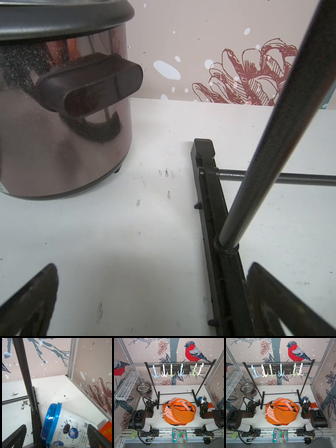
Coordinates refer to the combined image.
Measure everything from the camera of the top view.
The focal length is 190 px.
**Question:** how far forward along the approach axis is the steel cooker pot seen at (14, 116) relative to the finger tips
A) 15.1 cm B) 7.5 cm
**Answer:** B) 7.5 cm

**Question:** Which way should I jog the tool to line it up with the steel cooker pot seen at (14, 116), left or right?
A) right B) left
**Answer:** B) left

